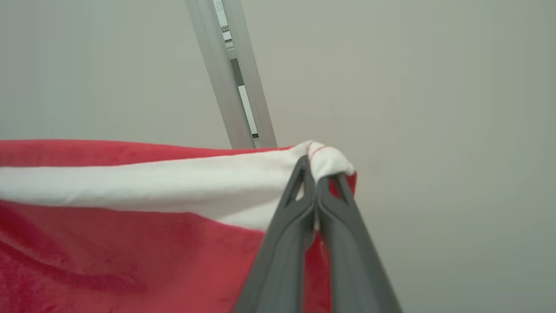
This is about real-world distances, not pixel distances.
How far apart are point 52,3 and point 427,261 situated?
2.639 feet

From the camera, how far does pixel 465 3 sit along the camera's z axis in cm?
34.9

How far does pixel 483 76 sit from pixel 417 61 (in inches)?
3.71

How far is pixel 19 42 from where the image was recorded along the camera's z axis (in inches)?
22.16

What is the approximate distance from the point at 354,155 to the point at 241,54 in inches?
9.65

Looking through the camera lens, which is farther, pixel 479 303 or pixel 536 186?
pixel 479 303

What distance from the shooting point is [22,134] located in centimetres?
63.0

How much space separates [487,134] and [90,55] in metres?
0.674

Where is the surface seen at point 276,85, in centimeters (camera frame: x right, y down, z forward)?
(-0.1, -11.3, 45.9)

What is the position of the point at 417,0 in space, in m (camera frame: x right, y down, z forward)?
(0.191, -0.213, 0.365)

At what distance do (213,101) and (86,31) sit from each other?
258 millimetres

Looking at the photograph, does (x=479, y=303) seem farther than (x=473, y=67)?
Yes

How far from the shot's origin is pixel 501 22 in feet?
1.129

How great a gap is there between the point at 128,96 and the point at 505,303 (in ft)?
2.539

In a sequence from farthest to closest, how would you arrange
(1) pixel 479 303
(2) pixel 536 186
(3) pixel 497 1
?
1. (1) pixel 479 303
2. (2) pixel 536 186
3. (3) pixel 497 1

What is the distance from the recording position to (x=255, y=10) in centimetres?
43.2

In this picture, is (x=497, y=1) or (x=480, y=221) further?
(x=480, y=221)

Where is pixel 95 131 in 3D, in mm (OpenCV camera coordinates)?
(-348, -48, 583)

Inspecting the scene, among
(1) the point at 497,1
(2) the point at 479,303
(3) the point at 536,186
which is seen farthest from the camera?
(2) the point at 479,303

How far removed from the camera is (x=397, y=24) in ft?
1.252

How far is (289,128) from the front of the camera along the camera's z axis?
1.568 ft

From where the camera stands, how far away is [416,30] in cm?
37.7

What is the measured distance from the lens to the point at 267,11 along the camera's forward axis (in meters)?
0.427
